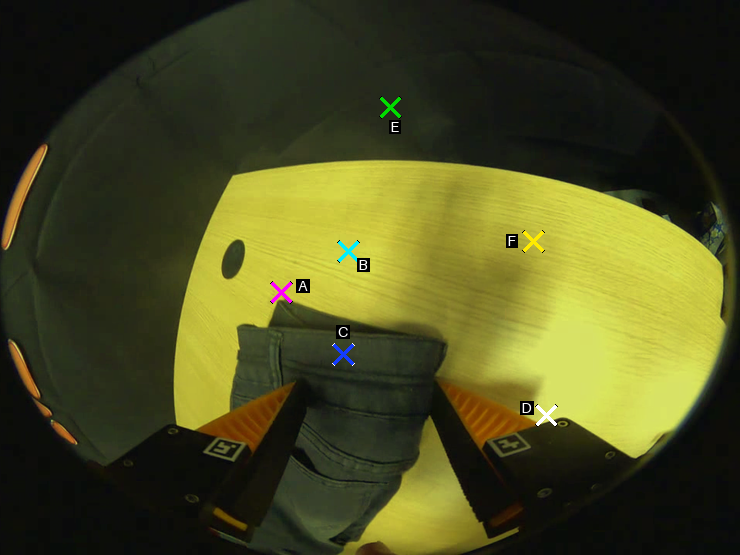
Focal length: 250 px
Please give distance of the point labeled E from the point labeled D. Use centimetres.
69.3 centimetres.
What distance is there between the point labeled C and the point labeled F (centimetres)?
15.8 centimetres.
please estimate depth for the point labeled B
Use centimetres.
21.6 centimetres.
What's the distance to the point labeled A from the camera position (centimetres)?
23.9 centimetres.
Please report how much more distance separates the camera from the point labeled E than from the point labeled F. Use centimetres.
33.2 centimetres.
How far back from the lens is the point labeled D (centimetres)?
10.5 centimetres.
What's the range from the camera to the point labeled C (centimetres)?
14.8 centimetres.
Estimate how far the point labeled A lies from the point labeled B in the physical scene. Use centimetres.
8.6 centimetres.
